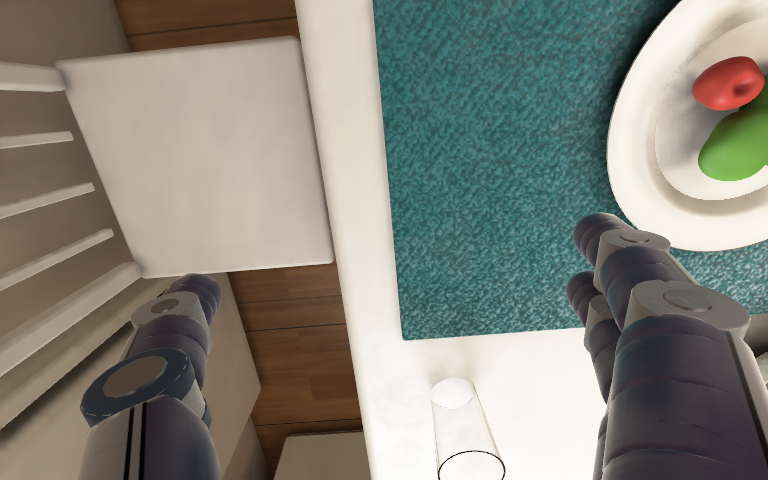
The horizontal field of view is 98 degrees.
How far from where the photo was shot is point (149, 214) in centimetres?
66.1

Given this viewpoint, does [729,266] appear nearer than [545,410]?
Yes

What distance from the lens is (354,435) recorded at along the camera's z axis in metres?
1.441

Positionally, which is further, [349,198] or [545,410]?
[545,410]

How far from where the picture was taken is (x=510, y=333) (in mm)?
414

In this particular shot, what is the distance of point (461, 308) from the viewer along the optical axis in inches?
15.41

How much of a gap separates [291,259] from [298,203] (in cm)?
12.3

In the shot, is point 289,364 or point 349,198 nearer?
point 349,198

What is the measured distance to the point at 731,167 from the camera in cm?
28.2

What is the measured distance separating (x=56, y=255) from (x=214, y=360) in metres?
0.668

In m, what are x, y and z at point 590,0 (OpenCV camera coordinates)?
(0.171, -0.199, 0.279)

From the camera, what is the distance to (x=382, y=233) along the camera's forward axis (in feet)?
1.198

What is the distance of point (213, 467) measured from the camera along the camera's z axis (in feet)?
0.200

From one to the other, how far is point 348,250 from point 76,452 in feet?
2.296

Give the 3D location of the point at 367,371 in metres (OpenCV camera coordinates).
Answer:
(-0.021, 0.171, 0.437)

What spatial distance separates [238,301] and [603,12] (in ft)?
4.359

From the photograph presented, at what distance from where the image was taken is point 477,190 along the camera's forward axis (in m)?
0.339

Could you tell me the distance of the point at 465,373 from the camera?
43.8 centimetres

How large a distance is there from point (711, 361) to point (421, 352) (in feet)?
1.295

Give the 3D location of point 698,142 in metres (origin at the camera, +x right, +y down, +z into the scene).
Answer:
(0.296, -0.092, 0.316)

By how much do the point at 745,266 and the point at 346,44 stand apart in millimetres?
483

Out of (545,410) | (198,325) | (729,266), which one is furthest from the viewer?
(545,410)

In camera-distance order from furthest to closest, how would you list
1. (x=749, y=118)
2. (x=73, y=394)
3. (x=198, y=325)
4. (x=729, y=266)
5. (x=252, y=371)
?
(x=252, y=371), (x=73, y=394), (x=729, y=266), (x=749, y=118), (x=198, y=325)
